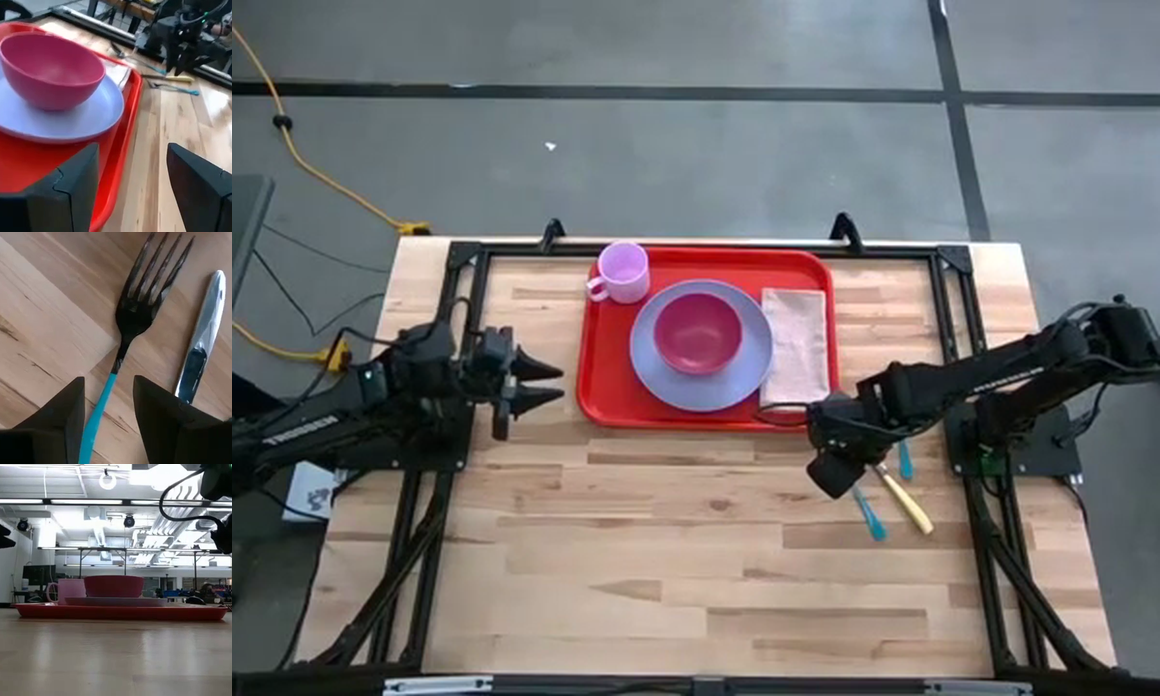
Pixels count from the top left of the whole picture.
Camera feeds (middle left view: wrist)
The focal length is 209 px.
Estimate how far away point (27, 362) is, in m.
0.165
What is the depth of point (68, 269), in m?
0.136
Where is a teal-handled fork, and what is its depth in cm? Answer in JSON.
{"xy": [140, 309], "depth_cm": 13.6}
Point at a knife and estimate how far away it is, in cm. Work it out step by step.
Location: (198, 342)
Edge pixels: (193, 333), (215, 340)
Size in pixels = √((215 − 193)² + (340 − 333)²) = 23 px
Real size ≈ 1.5 cm
Depth = focal length × real size ÷ size in pixels = 209 × 1.5 ÷ 23 = 13.6 cm
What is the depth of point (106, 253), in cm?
12.9
